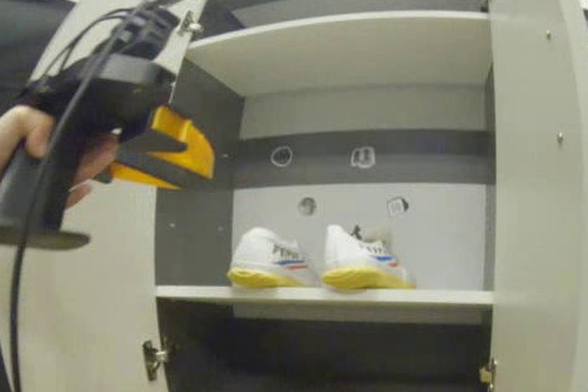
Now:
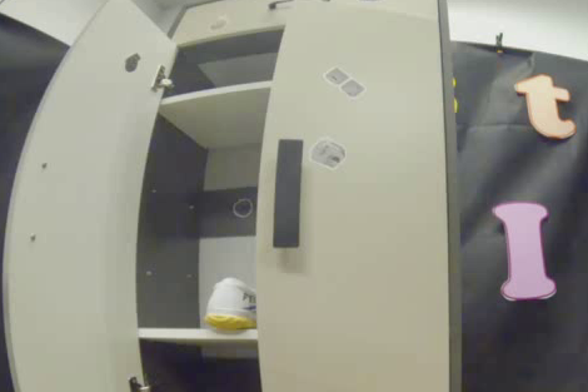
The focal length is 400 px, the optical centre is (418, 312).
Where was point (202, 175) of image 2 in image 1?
[237, 124]
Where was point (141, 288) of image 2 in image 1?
[162, 242]
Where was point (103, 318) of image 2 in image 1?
[116, 275]
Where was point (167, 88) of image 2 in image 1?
[195, 32]
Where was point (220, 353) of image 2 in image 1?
[252, 314]
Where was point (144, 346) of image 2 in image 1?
[162, 306]
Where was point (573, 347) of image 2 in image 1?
out of view
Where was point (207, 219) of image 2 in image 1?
[242, 169]
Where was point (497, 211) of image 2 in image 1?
hidden
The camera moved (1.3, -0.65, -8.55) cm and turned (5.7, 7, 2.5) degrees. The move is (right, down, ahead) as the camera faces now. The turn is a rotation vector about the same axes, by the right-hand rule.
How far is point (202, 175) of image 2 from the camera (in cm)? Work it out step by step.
In image 1: (237, 124)
Lens distortion: too large to triangulate
Estimated depth ≈ 77.2 cm
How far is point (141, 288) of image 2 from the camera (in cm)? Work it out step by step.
In image 1: (162, 242)
Lens distortion: too large to triangulate
Estimated depth ≈ 54.9 cm
